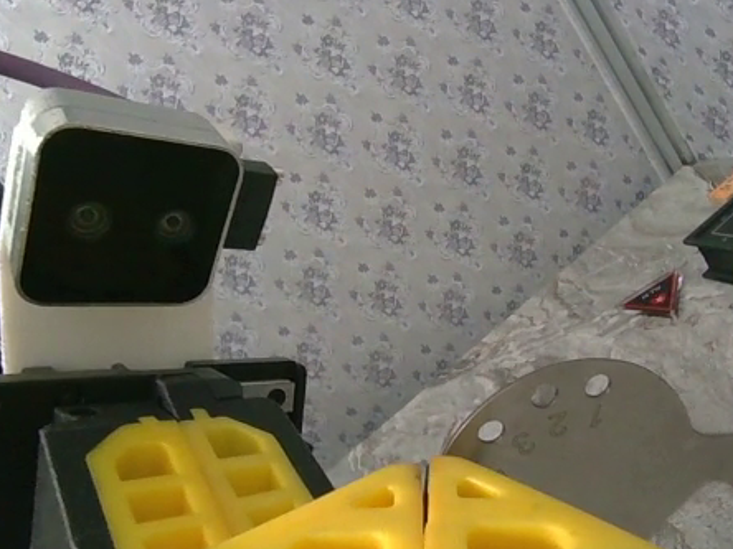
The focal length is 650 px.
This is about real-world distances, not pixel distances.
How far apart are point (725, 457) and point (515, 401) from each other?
223 mm

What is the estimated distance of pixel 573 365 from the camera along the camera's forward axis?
23.22 inches

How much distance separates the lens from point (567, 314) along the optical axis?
26.46 inches

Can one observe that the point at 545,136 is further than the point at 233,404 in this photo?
Yes

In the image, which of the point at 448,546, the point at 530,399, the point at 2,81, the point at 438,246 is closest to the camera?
the point at 448,546

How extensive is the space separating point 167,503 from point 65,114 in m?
0.08

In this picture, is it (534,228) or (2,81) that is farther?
(534,228)

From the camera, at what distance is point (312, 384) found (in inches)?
30.17

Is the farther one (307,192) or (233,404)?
(307,192)

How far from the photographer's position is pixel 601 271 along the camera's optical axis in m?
0.70

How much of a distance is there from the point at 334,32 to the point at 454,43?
0.473 ft

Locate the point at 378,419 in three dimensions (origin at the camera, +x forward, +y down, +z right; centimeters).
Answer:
(79.2, 17.6, 1.6)

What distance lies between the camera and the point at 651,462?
43.8 cm

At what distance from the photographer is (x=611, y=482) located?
0.45 meters

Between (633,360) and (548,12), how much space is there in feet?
1.50

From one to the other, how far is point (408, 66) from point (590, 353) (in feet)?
1.26

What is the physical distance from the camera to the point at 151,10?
672 millimetres

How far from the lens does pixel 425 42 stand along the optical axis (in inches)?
29.13

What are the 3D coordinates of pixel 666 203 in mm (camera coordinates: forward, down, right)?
(729, -83, 352)

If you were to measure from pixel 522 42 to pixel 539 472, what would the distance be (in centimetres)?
51.6

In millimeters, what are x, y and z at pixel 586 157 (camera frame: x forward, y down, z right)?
(809, -151, 285)

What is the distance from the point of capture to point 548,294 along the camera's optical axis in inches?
28.75

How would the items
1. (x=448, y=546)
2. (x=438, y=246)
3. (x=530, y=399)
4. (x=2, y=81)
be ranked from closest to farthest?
1. (x=448, y=546)
2. (x=530, y=399)
3. (x=2, y=81)
4. (x=438, y=246)
